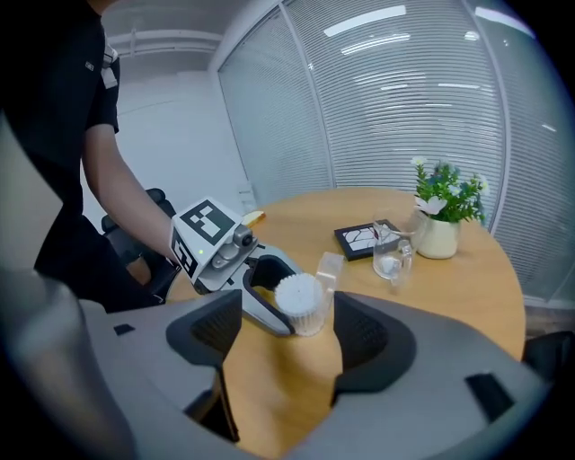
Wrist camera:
- how about the container seen at (300, 301), is it farther than 330 mm from the camera
- No
- Calculate the distance from point (303, 231) to point (254, 171).
- 1330 mm
- distance camera point (193, 196)
- 1297 mm
- How far does point (225, 126) sit from the container seen at (300, 301)?
- 1923 mm
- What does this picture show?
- It shows a person using a hand-held gripper near a white-lidded container on a wooden table, seen from between the jaws of another gripper.
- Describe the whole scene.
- A round wooden table stands in a room with glass partitions and window blinds. A person in dark clothes holds a gripper with a black-and-white marker on it, which is near a clear container with a white ridged lid. Also on the table are a potted plant with white flowers, some clear items and a dark flat box, and the camera's own gripper jaws fill the foreground.
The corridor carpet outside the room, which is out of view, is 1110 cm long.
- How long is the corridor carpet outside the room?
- 1110 cm.
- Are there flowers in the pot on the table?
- Yes, there are white flowers in it.
